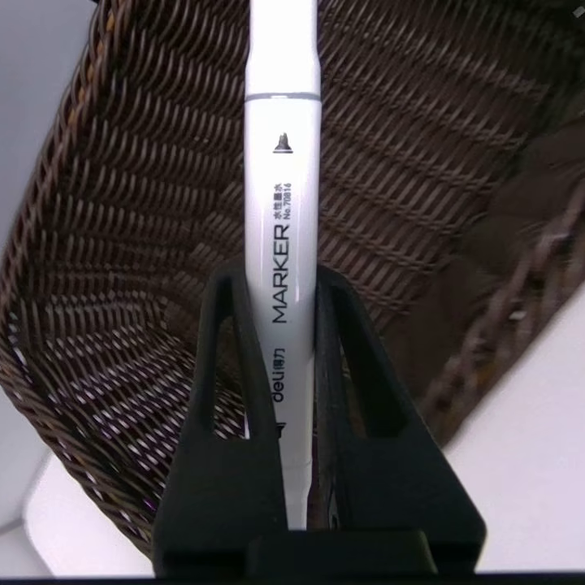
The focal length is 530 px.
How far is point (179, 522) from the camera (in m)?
0.093
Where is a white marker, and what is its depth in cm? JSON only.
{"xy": [283, 70], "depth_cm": 13.2}
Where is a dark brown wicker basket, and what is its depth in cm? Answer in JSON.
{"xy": [522, 112], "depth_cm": 21.2}
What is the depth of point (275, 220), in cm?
14.0
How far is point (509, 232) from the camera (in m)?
0.170
